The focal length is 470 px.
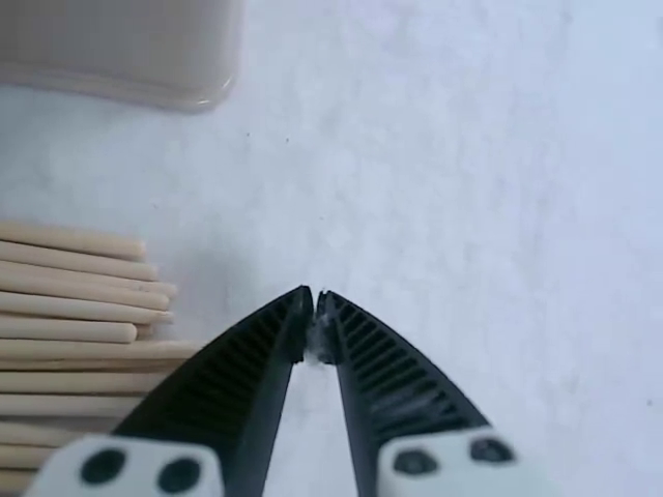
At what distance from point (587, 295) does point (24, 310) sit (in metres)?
0.227

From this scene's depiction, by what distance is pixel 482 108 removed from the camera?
9.24 inches

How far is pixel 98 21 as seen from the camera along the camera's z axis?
7.04 inches

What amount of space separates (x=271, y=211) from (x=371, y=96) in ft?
0.254

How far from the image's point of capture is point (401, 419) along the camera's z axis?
8.4 cm

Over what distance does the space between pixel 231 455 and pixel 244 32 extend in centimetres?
18.7

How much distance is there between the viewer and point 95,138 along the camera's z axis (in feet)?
0.578

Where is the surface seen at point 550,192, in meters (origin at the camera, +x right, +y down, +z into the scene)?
(0.110, -0.024, 0.232)

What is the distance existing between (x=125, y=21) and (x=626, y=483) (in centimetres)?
27.1

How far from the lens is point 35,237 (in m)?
0.158

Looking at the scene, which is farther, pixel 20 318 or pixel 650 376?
pixel 650 376

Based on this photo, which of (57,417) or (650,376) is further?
(650,376)

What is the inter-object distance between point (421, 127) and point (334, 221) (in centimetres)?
6.8

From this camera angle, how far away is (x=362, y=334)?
0.368 feet

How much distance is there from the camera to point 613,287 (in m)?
0.224

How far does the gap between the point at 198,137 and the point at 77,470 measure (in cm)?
14.2

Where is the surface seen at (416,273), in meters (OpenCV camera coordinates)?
(0.038, 0.013, 0.196)

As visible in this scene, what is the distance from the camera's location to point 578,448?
0.627 ft

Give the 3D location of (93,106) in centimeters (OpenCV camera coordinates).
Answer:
(-8.9, -5.2, 18.2)

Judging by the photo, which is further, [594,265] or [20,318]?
[594,265]

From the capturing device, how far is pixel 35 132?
0.564ft
